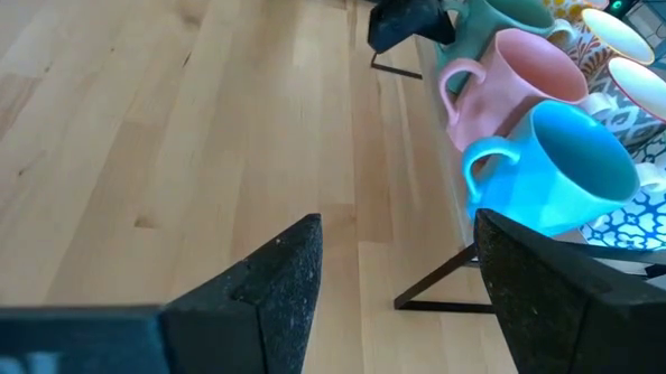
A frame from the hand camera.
Would cropping away the right half of the photo leave the cup in it?
=> No
With the gripper at the image centre, which of its sides is more likely to bump the mug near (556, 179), left or right?
=> Right
To set a cup down as far from the cup as possible, which side of the image should it go on, left or right?
=> Left
Is the mug closer to the image's right edge than to its left edge?
=> Yes
